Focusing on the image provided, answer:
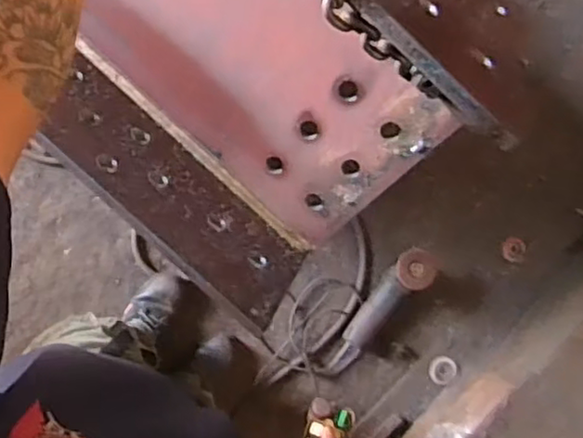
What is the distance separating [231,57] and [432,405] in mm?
1043

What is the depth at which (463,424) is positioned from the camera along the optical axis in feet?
4.618

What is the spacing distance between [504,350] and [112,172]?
108.8 cm

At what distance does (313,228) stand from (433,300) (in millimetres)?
788

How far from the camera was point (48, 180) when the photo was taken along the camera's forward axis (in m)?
1.494

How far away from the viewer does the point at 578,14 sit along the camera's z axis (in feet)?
5.660

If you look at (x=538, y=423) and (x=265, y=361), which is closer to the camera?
(x=538, y=423)

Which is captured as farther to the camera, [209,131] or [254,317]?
[209,131]

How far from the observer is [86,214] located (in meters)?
1.424

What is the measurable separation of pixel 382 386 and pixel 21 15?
1.406 meters

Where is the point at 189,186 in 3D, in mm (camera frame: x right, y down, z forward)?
(-140, -45, 887)

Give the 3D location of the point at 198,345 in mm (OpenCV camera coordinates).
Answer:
(-210, 285, 1442)

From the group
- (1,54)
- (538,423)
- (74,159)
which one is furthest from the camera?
(538,423)

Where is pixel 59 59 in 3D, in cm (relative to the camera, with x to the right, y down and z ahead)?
(-13.3, -9.1, 37.0)

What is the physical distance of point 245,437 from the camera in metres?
1.504

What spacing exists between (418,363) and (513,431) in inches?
13.53

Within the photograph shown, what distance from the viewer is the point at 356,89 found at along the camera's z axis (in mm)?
827

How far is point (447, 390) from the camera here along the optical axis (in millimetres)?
1546

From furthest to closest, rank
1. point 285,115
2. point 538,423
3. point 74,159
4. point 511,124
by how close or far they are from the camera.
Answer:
point 511,124 > point 538,423 > point 285,115 > point 74,159

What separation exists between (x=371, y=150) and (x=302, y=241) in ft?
0.577

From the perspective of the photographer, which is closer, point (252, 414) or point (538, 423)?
point (538, 423)

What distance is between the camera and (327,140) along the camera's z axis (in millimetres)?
873

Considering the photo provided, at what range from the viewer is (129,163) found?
32.85 inches
